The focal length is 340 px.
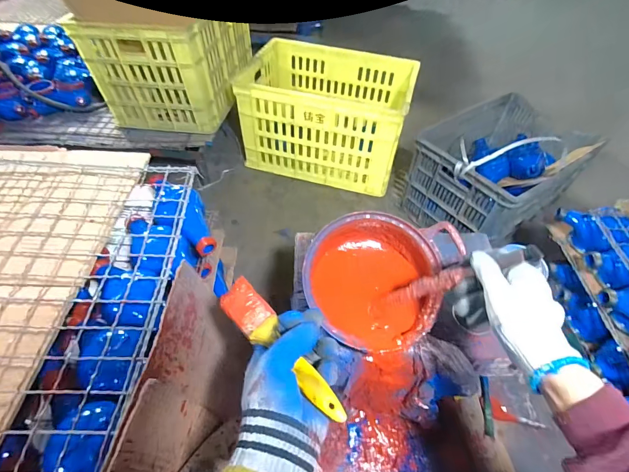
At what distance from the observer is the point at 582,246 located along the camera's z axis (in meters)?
0.700

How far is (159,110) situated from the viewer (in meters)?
1.051

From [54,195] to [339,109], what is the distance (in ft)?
2.296

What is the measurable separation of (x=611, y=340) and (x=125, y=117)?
1.367 meters

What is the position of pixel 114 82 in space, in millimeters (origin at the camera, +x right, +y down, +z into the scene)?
(-583, -448, 990)

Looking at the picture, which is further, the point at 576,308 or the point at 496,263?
the point at 576,308

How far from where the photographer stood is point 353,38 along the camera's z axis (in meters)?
2.516

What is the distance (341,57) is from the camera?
119.0cm

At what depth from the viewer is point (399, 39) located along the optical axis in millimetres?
2403

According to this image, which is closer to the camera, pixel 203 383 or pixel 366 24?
pixel 203 383

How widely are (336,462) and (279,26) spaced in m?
1.658

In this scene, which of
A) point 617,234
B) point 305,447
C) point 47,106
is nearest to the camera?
point 305,447

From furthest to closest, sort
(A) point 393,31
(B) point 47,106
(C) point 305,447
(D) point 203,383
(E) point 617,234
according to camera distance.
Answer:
(A) point 393,31, (B) point 47,106, (E) point 617,234, (D) point 203,383, (C) point 305,447

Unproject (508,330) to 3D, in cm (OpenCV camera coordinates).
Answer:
(18.7, 9.0, 32.7)

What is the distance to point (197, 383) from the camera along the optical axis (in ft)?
1.327

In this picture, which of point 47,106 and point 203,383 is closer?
point 203,383

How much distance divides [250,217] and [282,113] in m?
0.326

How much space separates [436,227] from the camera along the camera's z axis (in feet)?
1.701

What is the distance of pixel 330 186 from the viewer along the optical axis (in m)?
1.163

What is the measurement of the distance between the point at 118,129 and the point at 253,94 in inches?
19.49

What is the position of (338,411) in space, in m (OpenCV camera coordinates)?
(0.020, 0.146, 0.283)

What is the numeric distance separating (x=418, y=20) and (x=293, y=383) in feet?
8.720

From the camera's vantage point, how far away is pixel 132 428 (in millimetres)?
298
